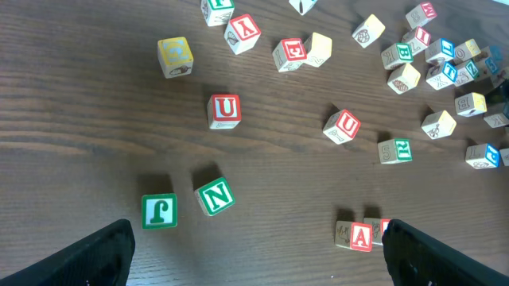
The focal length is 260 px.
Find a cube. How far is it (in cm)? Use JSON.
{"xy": [242, 32], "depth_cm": 30.7}
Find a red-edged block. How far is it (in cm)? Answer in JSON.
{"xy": [361, 237], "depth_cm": 29.8}
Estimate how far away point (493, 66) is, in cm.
47.2
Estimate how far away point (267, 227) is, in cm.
29.5
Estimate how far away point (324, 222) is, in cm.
31.9
